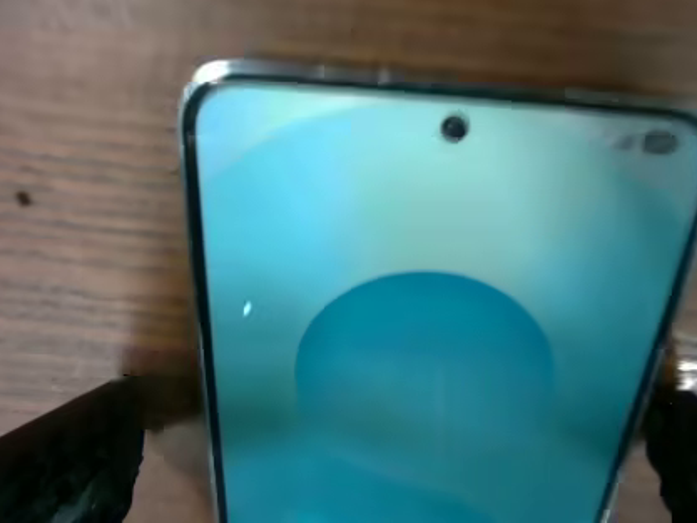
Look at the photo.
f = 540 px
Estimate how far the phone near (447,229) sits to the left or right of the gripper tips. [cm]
0.7 to the right

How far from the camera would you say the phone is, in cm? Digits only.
7.6

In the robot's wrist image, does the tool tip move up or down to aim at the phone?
up

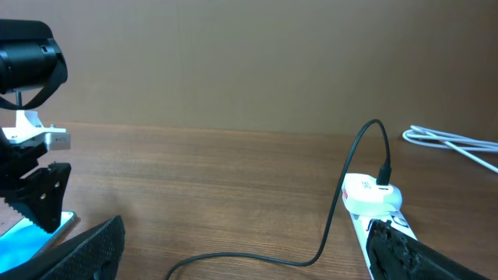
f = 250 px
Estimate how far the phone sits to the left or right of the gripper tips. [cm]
27.6 to the left

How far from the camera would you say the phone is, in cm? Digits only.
31.1

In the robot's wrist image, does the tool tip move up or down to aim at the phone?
down

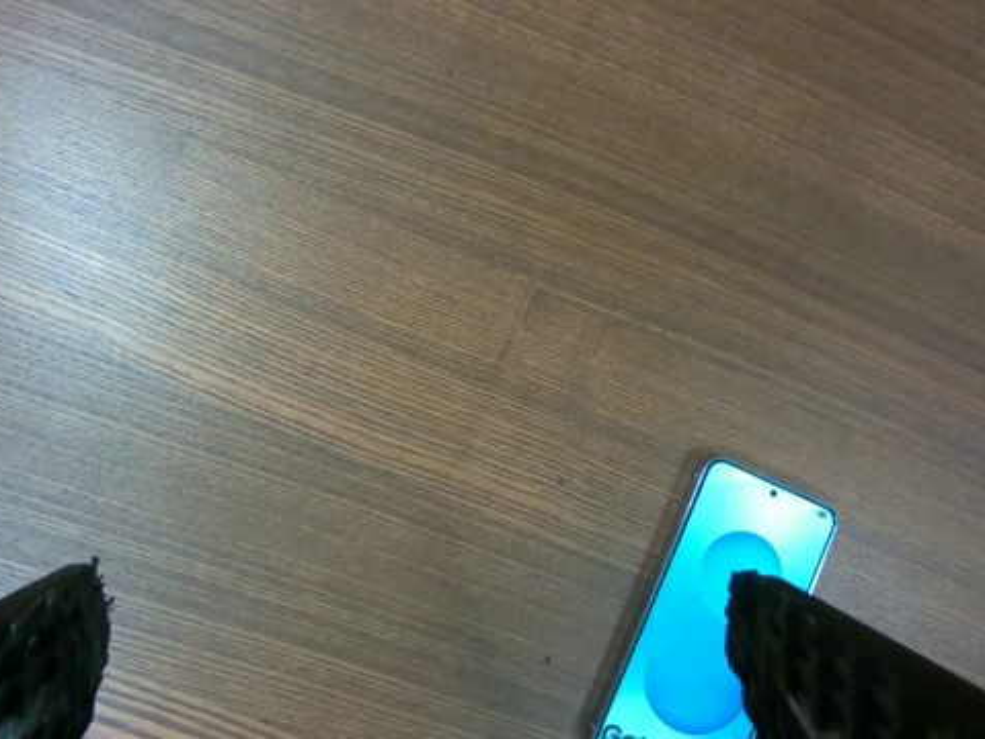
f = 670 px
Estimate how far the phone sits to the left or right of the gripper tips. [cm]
14.9 to the right

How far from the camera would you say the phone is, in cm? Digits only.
30.5

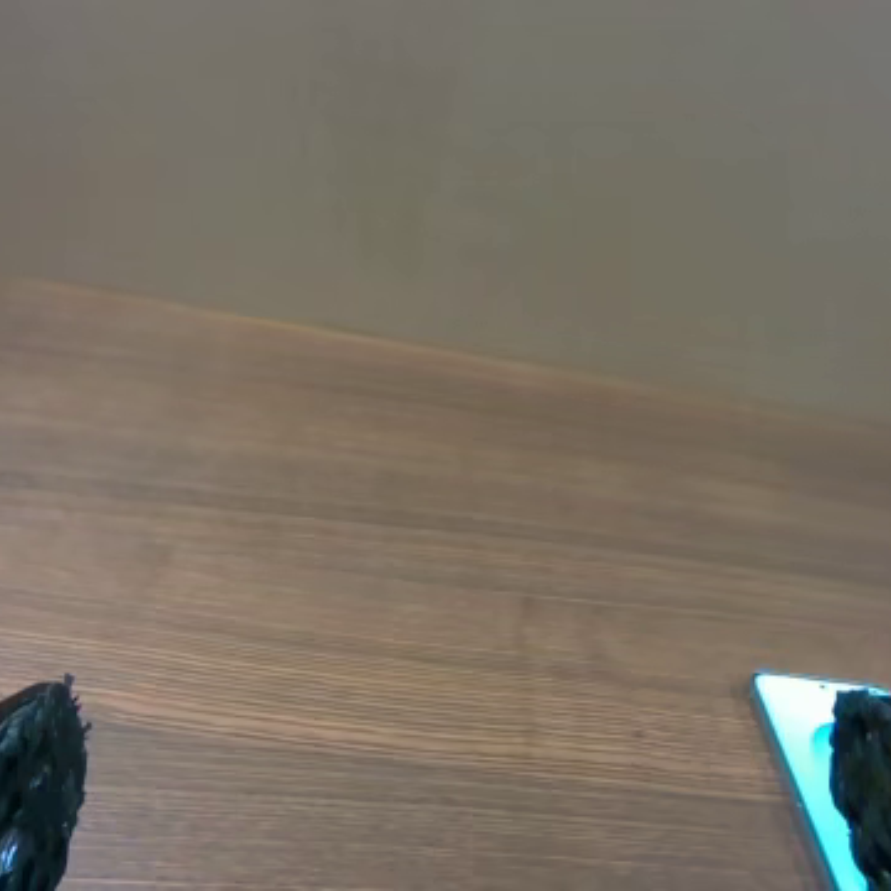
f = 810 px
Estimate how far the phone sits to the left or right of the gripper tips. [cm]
14.5 to the right

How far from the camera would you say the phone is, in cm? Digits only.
36.0

